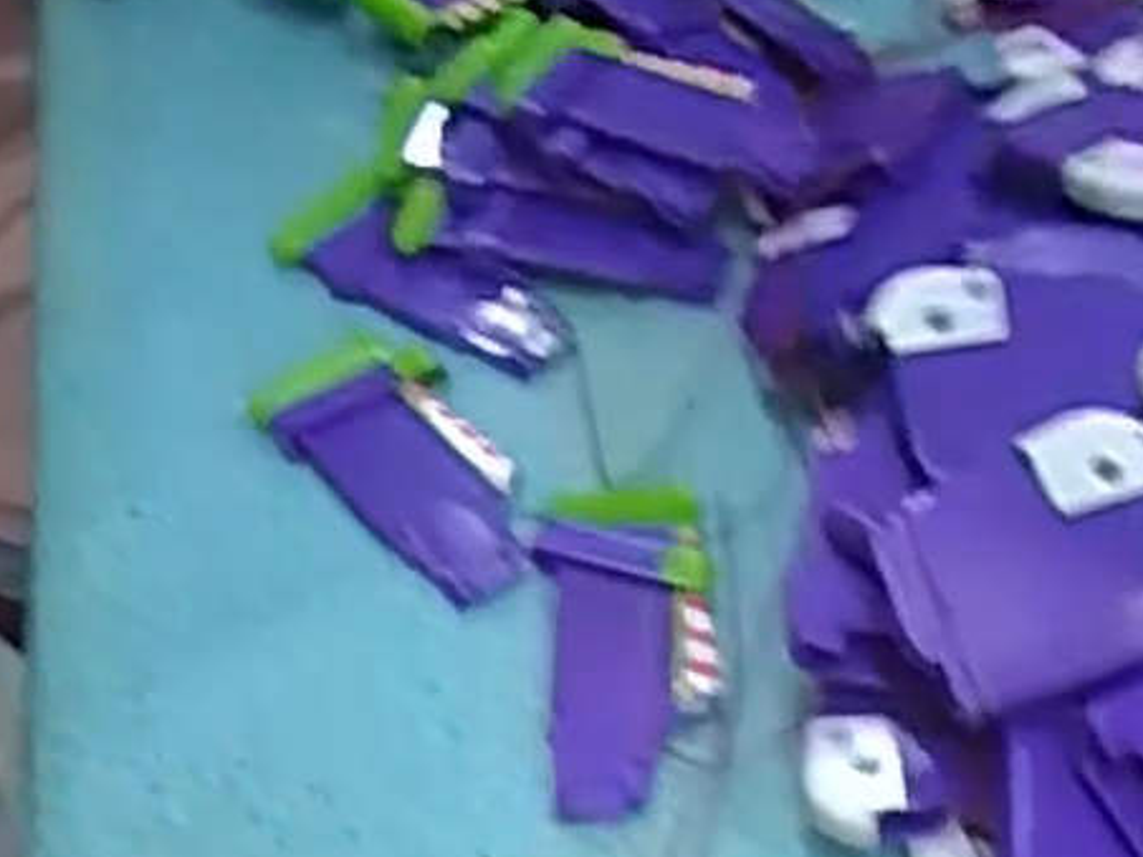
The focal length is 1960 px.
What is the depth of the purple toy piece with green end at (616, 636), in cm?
44.0
